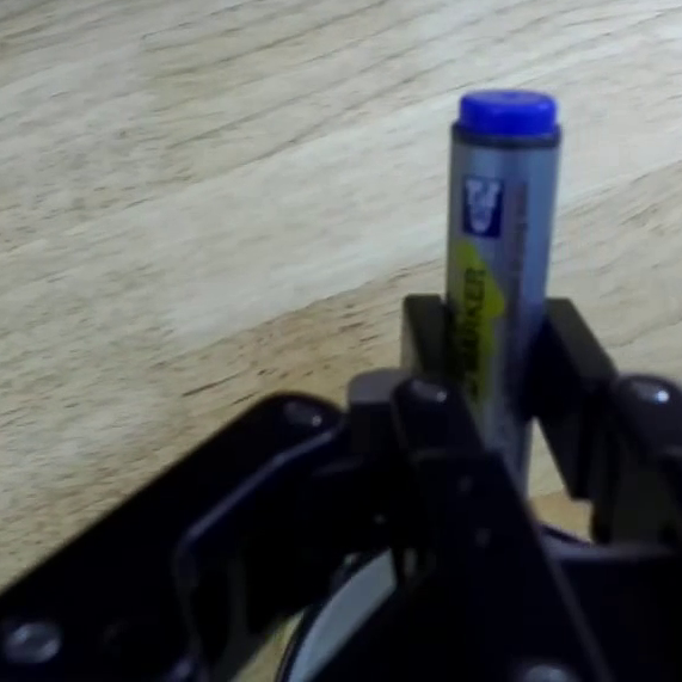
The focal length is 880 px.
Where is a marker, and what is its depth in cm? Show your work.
Location: (504, 152)
Opposite edges: (447, 282), (545, 290)
Size in the image = √((545 − 447)² + (290 − 282)²) = 98 px
Physical size ≈ 1.7 cm
Depth = focal length × physical size / size in the image = 880 × 1.7 / 98 = 15.3 cm
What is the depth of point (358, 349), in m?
0.29
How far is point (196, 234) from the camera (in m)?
0.29
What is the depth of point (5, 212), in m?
0.28
